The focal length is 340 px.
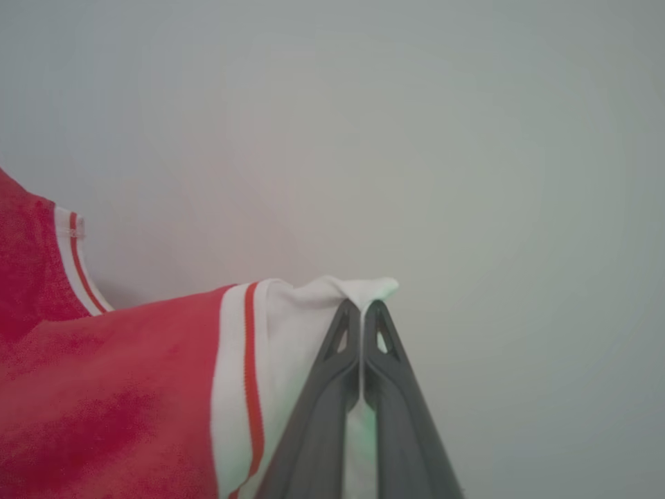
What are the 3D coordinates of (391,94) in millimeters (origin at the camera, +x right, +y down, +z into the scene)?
(40, -104, 229)

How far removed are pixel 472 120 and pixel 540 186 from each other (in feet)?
0.204

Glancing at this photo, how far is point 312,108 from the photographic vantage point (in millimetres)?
242

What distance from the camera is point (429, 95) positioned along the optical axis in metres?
0.224

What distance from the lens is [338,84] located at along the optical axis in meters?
0.235

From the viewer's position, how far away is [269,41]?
0.240 metres

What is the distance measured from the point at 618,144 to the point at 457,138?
0.100m

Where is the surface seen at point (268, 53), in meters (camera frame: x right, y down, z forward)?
(-0.044, -0.135, 0.240)

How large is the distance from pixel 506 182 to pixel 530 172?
0.053ft

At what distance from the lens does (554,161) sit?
0.694 ft

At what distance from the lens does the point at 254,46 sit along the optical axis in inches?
9.49

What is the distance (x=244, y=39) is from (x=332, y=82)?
0.069 m

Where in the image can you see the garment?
(55,388)

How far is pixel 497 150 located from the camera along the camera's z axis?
0.718ft

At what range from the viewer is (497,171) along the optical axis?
0.221m
